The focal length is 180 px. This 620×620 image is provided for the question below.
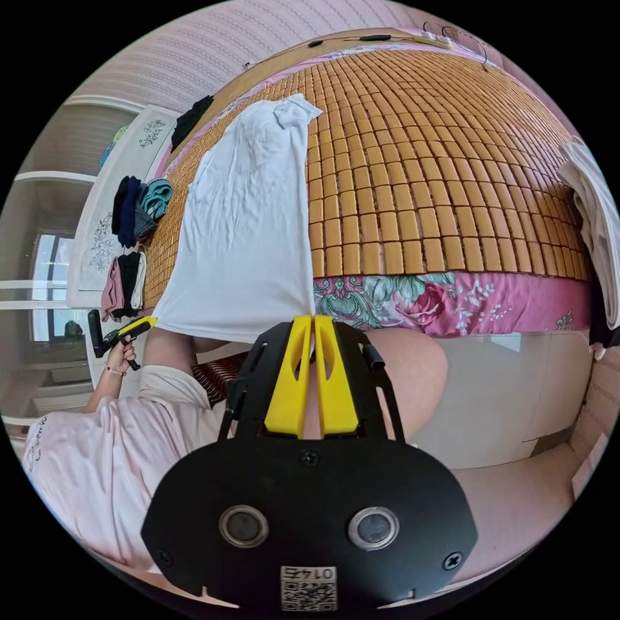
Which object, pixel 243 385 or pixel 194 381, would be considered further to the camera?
pixel 194 381

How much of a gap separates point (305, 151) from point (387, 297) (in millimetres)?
279

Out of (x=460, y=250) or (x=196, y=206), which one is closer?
(x=460, y=250)

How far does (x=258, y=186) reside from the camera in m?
0.279

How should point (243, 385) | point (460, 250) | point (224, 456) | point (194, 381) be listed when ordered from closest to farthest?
point (224, 456)
point (243, 385)
point (460, 250)
point (194, 381)

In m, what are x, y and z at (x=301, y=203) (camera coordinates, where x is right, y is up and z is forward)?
(-0.014, 0.161, 0.234)

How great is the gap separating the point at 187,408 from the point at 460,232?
509mm

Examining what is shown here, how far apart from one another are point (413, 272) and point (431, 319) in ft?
0.202

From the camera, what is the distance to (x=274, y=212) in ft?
0.852

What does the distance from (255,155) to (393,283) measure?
0.389 metres

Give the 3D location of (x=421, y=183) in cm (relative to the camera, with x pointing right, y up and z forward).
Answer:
(13.7, 16.2, 16.4)

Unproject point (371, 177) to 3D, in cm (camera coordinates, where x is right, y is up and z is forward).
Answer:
(8.1, 18.4, 19.5)

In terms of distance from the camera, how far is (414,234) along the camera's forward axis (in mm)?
175

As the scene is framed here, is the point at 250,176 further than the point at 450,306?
Yes

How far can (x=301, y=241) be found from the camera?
0.234 meters

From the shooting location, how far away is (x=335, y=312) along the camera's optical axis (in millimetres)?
237

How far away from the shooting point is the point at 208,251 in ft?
1.136

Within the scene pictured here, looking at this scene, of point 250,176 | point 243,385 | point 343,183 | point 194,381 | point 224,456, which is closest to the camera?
point 224,456

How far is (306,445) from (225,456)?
0.026 metres

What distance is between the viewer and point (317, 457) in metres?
0.044

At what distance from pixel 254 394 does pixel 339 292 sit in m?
0.181

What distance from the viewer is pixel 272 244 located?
0.261 metres

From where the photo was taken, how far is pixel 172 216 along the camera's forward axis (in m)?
0.518
